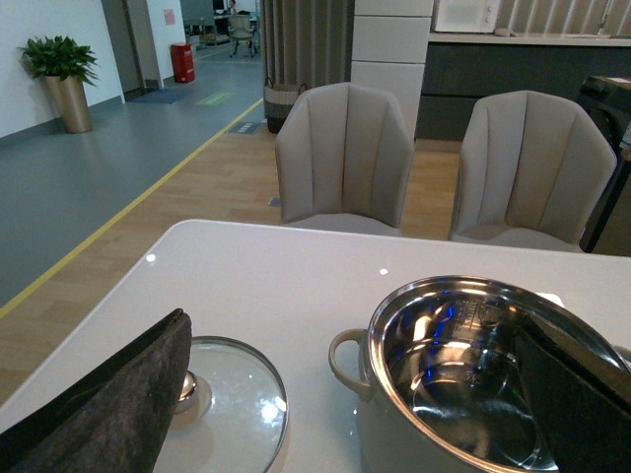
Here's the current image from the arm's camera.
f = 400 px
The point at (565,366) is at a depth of 0.08 meters.
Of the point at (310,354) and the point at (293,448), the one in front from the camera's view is the point at (293,448).
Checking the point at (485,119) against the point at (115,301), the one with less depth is the point at (115,301).
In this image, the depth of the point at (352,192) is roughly 1.51 meters.
